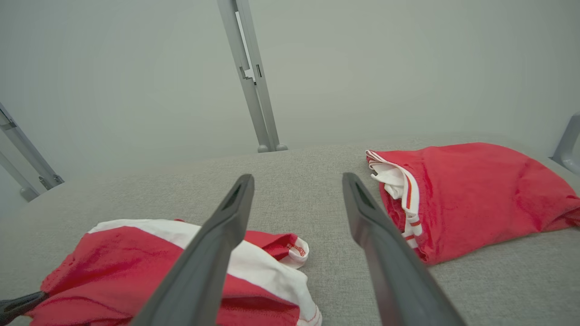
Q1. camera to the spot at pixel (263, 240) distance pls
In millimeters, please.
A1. 230 millimeters

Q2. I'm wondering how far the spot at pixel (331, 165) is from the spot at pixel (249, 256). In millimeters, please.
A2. 227 millimeters

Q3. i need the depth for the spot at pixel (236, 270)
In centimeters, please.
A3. 18.7 centimeters

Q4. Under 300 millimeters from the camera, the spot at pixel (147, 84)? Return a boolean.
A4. False

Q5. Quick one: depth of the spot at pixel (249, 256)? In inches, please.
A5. 7.4 inches

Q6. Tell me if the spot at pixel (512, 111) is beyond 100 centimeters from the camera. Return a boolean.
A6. False

